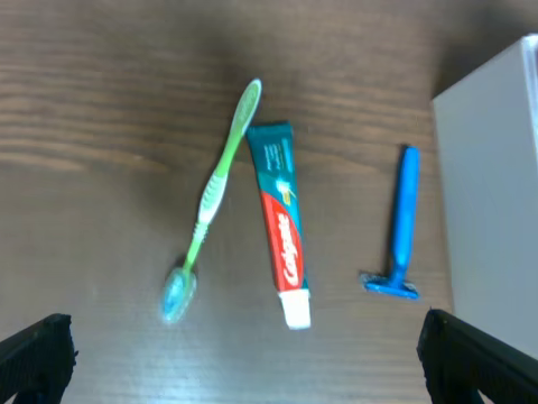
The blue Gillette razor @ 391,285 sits 20 centimeters from the gripper's fingertips.
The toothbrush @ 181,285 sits 15 centimeters from the gripper's fingertips.
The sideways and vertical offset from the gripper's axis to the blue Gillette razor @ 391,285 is 11 centimeters to the right and 10 centimeters down.
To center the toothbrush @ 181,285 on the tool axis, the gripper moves 4 centimeters to the left and 8 centimeters down.
